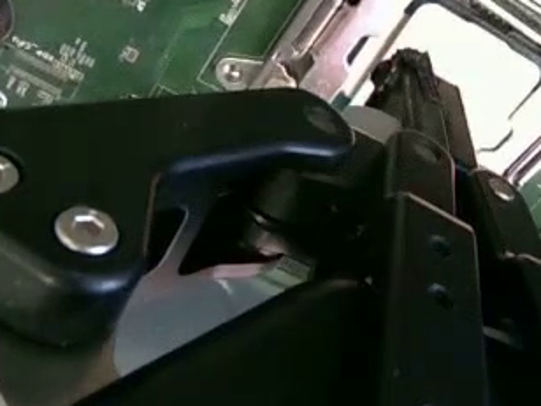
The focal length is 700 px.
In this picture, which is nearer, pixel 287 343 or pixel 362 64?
pixel 287 343

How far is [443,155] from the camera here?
119mm

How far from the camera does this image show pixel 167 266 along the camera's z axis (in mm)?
99

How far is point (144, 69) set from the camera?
0.643 ft

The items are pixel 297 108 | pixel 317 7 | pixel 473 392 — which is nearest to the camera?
pixel 473 392

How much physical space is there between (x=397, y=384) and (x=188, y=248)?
0.145 ft

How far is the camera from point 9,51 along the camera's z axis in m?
0.20

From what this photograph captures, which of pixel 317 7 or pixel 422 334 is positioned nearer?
pixel 422 334

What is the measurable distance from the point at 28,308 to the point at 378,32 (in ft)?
0.41

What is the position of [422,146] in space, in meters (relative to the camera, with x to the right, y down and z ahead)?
(0.026, -0.010, 0.118)

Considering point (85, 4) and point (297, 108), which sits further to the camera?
point (85, 4)

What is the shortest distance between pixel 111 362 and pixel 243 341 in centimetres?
1.4

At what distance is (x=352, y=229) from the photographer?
0.11 m

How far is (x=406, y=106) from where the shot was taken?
0.451 feet

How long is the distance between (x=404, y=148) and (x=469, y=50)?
0.230ft

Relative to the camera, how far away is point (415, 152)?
0.377ft

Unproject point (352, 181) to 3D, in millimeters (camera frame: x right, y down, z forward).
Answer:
(13, -3, 111)

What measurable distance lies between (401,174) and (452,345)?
0.122 ft

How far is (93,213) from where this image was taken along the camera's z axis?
0.08m

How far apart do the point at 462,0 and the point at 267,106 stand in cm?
8.3

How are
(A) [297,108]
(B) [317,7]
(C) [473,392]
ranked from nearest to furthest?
(C) [473,392]
(A) [297,108]
(B) [317,7]

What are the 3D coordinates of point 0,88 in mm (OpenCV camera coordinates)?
(-75, -33, 206)

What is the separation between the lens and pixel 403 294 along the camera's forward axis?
0.08 metres
